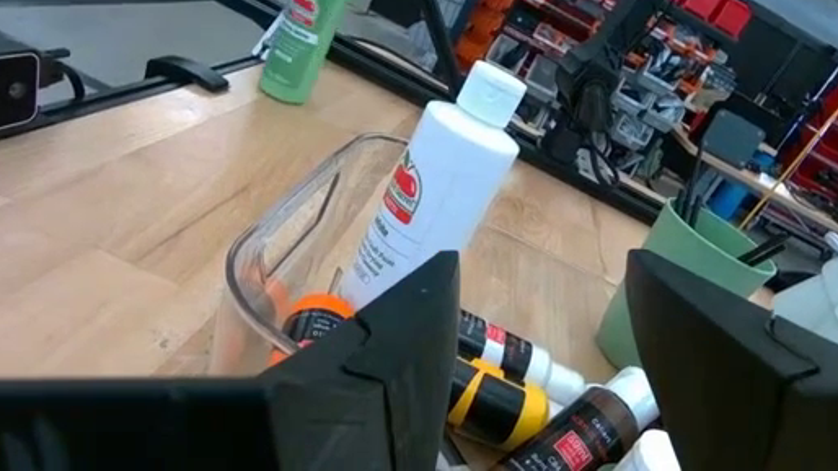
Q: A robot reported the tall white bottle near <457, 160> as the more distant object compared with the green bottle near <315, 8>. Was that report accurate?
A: no
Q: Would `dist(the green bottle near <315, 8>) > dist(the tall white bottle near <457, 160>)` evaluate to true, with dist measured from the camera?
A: yes
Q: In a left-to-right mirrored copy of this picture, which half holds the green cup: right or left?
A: left
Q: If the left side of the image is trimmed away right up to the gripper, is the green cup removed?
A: no
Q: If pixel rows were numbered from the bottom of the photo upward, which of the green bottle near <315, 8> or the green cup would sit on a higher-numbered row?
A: the green bottle
